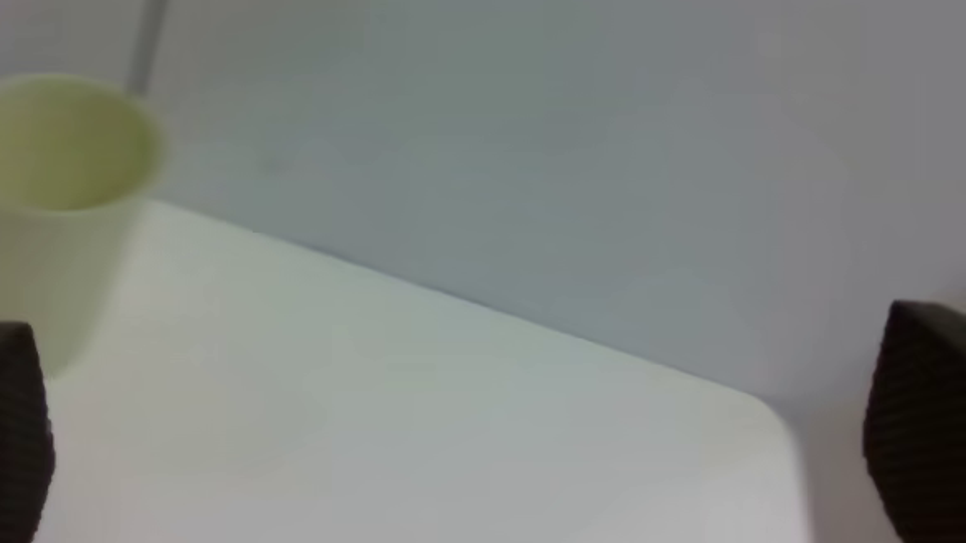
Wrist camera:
How far should the end effector advance along its axis to be level with the pale green cup at [53, 154]? No need to be exact. Write numbers in words.
Twenty-six centimetres.
I'm aiming for the pale green cup at [53, 154]: left or right from here?
Left.
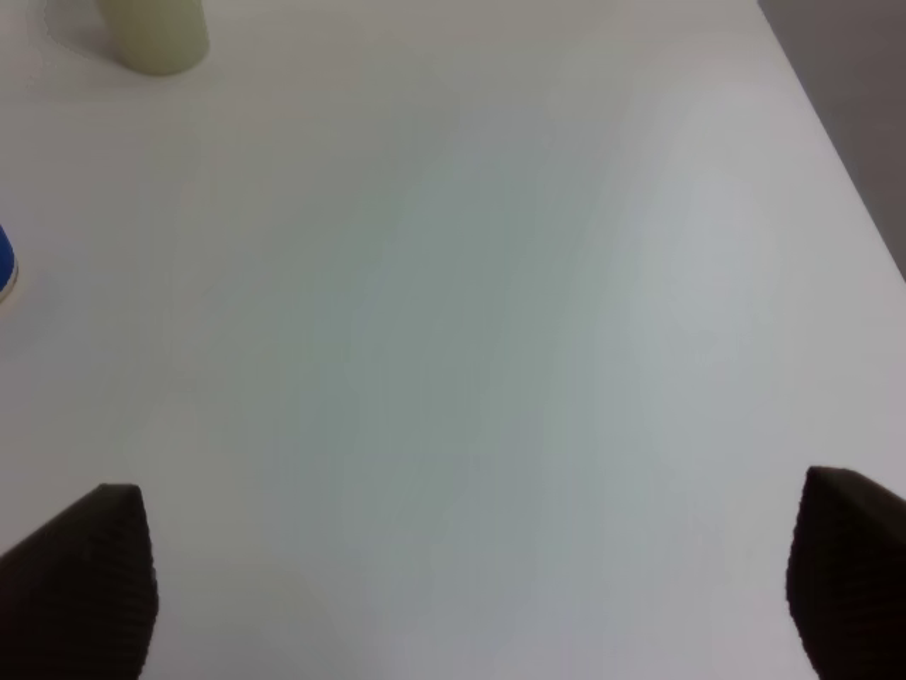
How far should the end effector advance along its axis to be level with the blue-sleeved cup at [7, 258]? No need to be exact. Write numbers in words.
Twenty-nine centimetres.
I'm aiming for the blue-sleeved cup at [7, 258]: left or right from here?
Left.
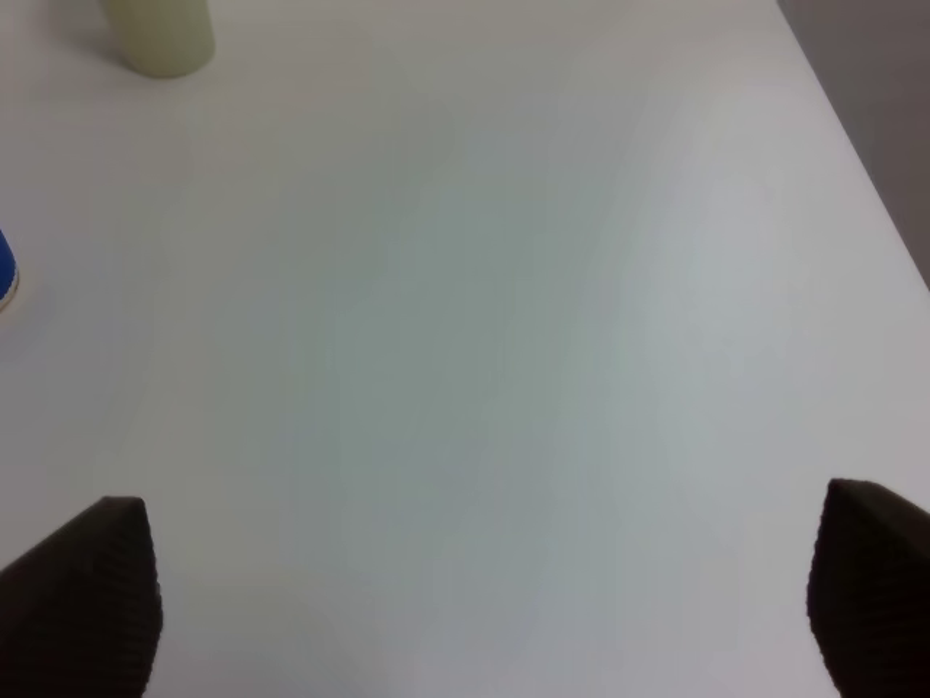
How far should the end effector advance along its axis to be level with the blue-sleeved cup at [7, 265]? No need to be exact. Write numbers in words.
Twenty-nine centimetres.
I'm aiming for the blue-sleeved cup at [7, 265]: left or right from here?
Left.
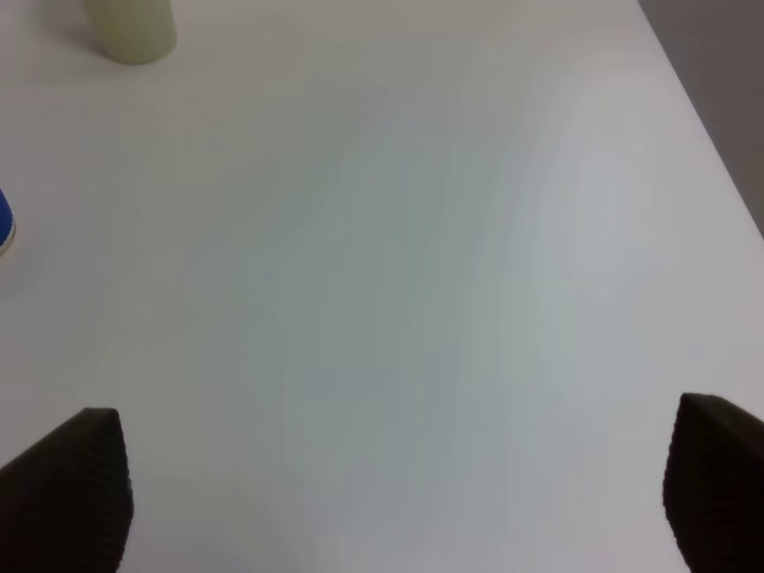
How far should the end effector advance along its axis to be level with the blue-sleeved cup at [6, 217]? No need to be exact. Write numbers in words.
Twenty-nine centimetres.
I'm aiming for the blue-sleeved cup at [6, 217]: left or right from here?
Left.
